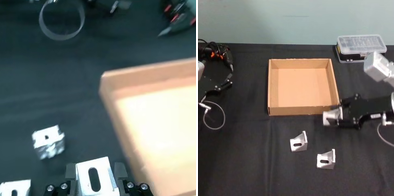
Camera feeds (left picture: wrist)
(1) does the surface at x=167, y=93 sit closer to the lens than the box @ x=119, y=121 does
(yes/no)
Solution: no
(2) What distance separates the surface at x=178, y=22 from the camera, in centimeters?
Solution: 46.7
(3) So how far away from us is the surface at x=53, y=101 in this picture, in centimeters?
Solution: 32.0
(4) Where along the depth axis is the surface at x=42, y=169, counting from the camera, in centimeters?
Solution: 25.3
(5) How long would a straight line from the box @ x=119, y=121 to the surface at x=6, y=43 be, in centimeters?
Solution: 28.0
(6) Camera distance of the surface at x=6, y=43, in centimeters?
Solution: 39.3
